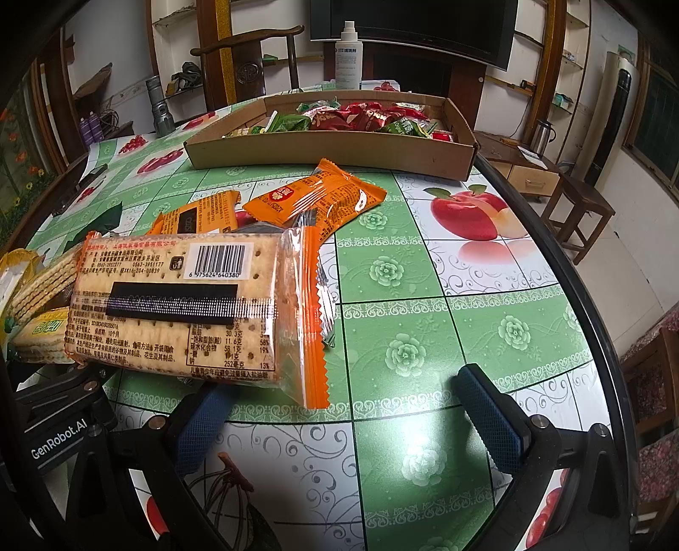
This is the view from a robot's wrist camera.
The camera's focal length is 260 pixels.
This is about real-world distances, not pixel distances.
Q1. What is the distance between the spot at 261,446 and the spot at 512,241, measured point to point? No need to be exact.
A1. Around 0.21 m.

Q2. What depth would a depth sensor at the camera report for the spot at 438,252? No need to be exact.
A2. Estimated at 0.16 m.

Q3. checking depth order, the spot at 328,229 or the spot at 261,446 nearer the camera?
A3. The spot at 261,446 is in front.

